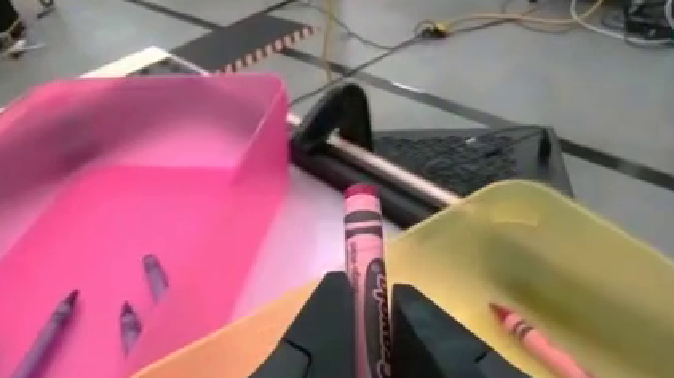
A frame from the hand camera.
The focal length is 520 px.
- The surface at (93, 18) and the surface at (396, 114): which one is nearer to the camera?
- the surface at (396, 114)
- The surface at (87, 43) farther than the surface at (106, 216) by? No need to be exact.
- 2.57 m
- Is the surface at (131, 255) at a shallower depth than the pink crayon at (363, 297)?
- no
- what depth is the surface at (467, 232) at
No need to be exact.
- 0.23 m
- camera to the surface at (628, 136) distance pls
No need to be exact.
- 1.72 m
